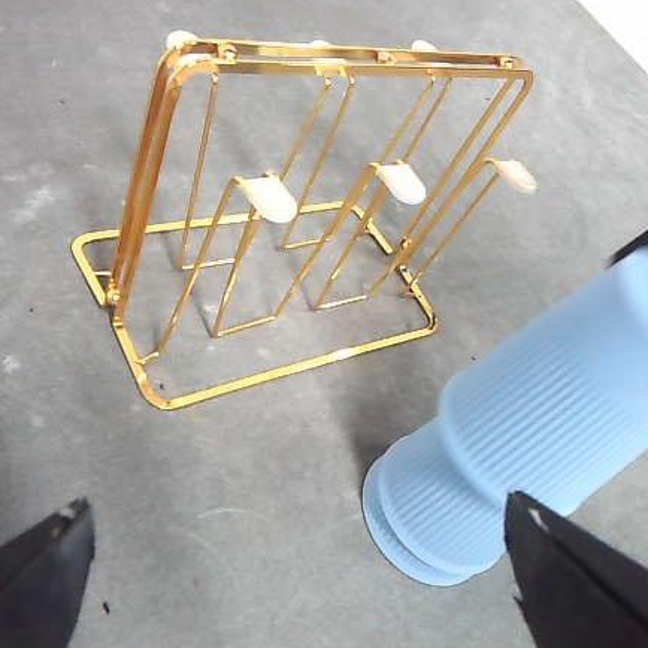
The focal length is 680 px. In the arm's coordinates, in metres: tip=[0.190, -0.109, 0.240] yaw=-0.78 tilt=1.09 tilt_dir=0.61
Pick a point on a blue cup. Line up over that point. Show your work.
Blue cup: at (547, 418)
Where the gripper would land: below the image
Gap right in the image ≈ 0.126 m
Gap up in the image ≈ 0.096 m
Image right, in the arm's axes = (cos(yaw), sin(yaw)) = (cos(-0.78), sin(-0.78)) = (0.711, -0.703)
Image up, in the arm's axes = (-sin(yaw), cos(yaw)) = (0.703, 0.711)
Move = gap right × image right + gap up × image up = 0.126 × (0.711, -0.703) + 0.096 × (0.703, 0.711) = (0.157, -0.020) m
Goal = tip + move = (0.190, -0.109) + (0.157, -0.020) = (0.347, -0.129) m
Length of the move = √(0.157² + (-0.020)²) = 0.158 m
Lined up to begin with (within 0.02 m)? 0.158 ≥ 0.02, so no
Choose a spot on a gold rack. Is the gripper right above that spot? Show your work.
Gold rack: at (191, 54)
Where the gripper would land: below the image
Gap right in the image ≈ -0.036 m
Gap up in the image ≈ 0.221 m
Image right, in the arm's axes = (cos(yaw), sin(yaw)) = (cos(-0.78), sin(-0.78)) = (0.711, -0.703)
Image up, in the arm's axes = (-sin(yaw), cos(yaw)) = (0.703, 0.711)
Move = gap right × image right + gap up × image up = -0.036 × (0.711, -0.703) + 0.221 × (0.703, 0.711) = (0.130, 0.182) m
Goal = tip + move = (0.190, -0.109) + (0.130, 0.182) = (0.320, 0.073) m
Length of the move = √(0.130² + 0.182²) = 0.224 m
Lined up (within 0.02 m)? 0.224 ≥ 0.02, so no
